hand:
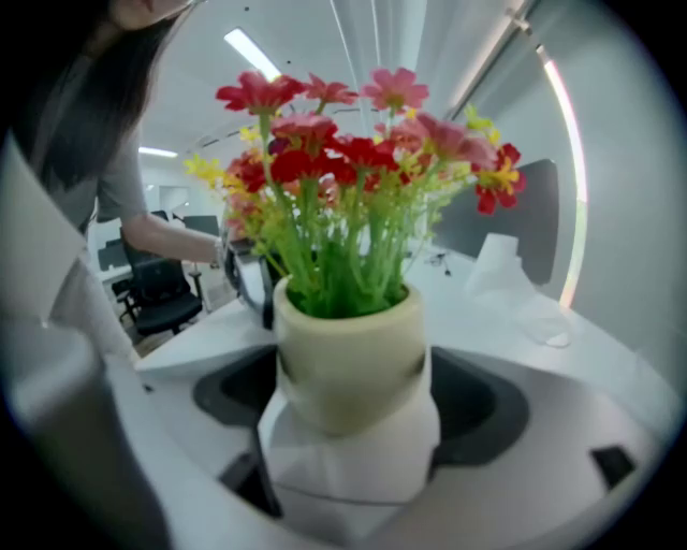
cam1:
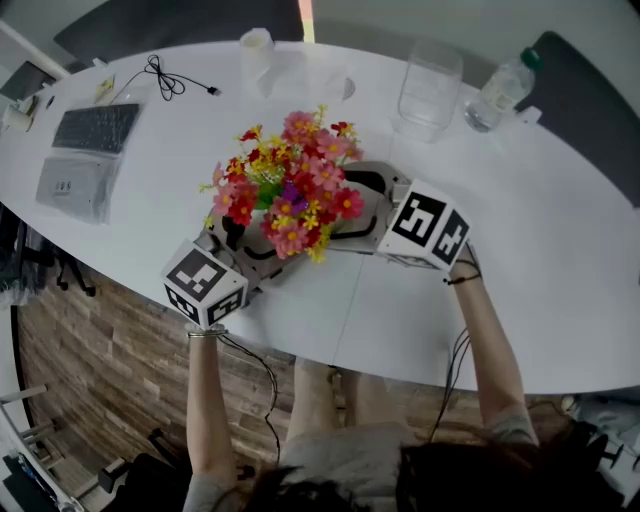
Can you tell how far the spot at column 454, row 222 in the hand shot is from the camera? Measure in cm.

56.9

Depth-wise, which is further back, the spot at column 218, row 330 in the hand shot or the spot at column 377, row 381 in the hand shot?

spot at column 218, row 330 in the hand shot

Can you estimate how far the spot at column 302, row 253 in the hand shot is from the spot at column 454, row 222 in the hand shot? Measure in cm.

70.9

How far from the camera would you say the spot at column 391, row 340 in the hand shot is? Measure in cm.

5.6

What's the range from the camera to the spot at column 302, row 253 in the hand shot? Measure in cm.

6.9

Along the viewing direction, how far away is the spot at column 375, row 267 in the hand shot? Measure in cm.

7.0

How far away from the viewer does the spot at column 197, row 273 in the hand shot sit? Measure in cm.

97.7

